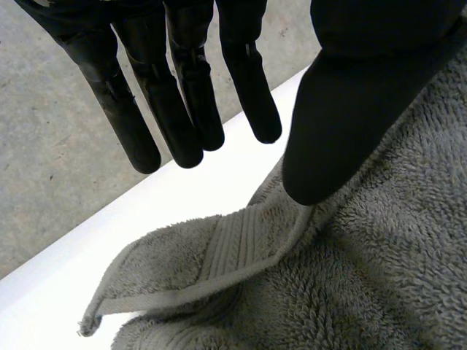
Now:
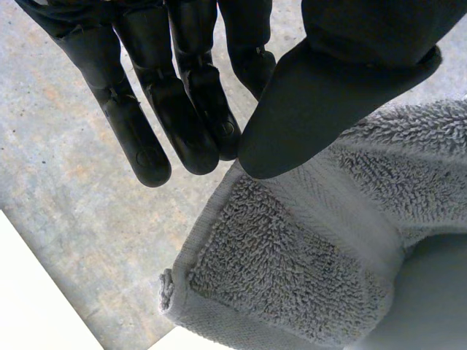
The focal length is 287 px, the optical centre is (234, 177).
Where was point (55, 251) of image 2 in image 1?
out of view
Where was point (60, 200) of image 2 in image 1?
out of view
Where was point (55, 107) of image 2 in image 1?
out of view
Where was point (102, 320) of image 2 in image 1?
out of view
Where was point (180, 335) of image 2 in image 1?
out of view
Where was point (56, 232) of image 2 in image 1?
out of view
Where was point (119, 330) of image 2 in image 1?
out of view
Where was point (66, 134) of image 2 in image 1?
out of view
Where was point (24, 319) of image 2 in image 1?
out of view
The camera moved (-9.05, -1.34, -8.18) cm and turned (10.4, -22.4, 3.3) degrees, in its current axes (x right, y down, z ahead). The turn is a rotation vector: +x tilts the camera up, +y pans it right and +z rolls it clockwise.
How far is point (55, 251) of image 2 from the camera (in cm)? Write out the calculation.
Same point in image 1: out of view, so can't triangulate
Depth by eye: about 61.9 cm
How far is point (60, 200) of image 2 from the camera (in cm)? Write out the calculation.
Same point in image 1: out of view, so can't triangulate
Depth by eye: about 62.7 cm
